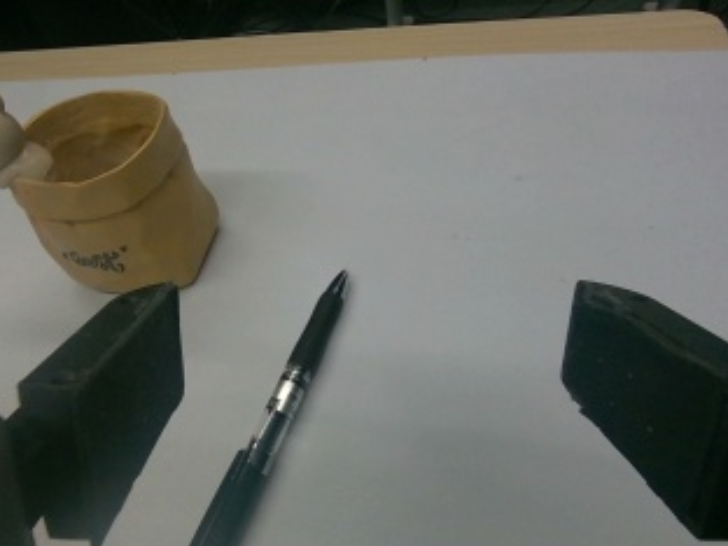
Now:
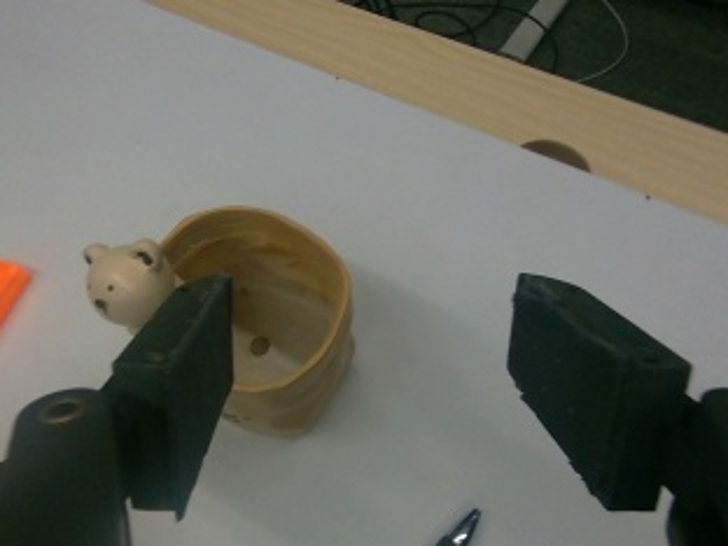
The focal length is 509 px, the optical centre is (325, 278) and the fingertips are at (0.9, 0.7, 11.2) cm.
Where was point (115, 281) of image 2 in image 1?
out of view
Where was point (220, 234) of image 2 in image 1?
[69, 130]
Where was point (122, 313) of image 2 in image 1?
out of view
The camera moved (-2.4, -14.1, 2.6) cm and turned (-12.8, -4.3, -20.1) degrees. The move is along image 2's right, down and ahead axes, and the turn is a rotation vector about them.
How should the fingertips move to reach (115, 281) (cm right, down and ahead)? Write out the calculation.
In image 1: out of view, so can't triangulate
Estimated depth: about 15.2 cm
Right of the camera = (x - centre x) * depth / focal length = (115 - 325) * 15.2 / 509 = -6.3 cm
Down from the camera = (y - centre y) * depth / focal length = (281 - 278) * 15.2 / 509 = 0.1 cm
From the fingertips = (right, down, depth) - fingertips = (-6.3, 0.1, 15.2) - (0.9, 0.7, 11.2) = (-7.2, -0.6, 4.0) cm
Between the fingers? no
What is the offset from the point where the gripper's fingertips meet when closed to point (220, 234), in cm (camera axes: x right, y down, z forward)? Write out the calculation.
In image 1: (69, 130)
Lens distortion: small
Without the rotation = (69, 130) rotated by (12.8, 4.3, 20.1) degrees = (180, -78)
Disparity in y = -78 - 234 = -312 px
Pixels from centre = -78 - 278 = -356 px
Depth = (focal length * move down - pixels from centre * move ahead) / disparity = (509 * (-14.1) - (-356) * 2.6) / (-312) = (-7176.9 - (-925.6)) / (-312) = -6251.3 / (-312) = 20.0 cm
Right of the camera = (x - centre x) * depth / focal length = (220 - 325) * 20.0 / 509 = -4.1 cm
Down from the camera = (y - centre y) * depth / focal length = (234 - 278) * 20.0 / 509 = -1.7 cm
From the fingertips = (right, down, depth) - fingertips = (-4.1, -1.7, 20.0) - (0.9, 0.7, 11.2) = (-5.0, -2.4, 8.8) cm
Between the fingers? no
